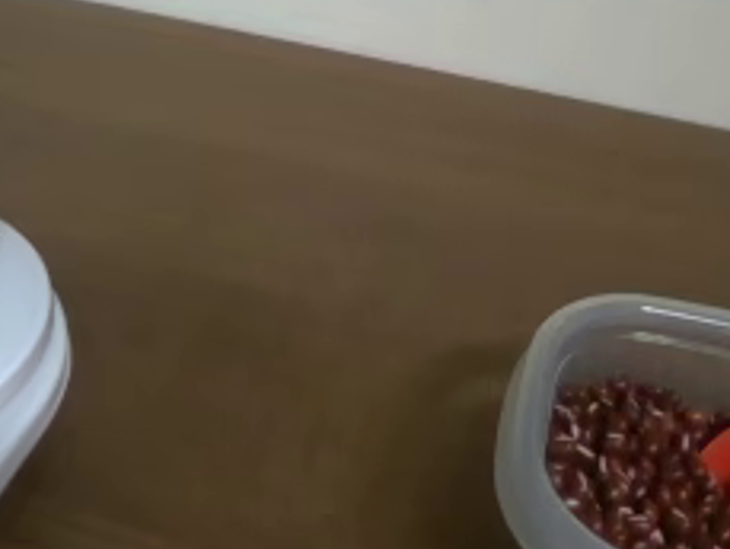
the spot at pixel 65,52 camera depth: 59.5 cm
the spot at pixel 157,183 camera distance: 48.6 cm
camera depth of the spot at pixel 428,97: 59.6 cm
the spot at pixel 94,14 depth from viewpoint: 65.1 cm
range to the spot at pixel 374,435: 36.2 cm
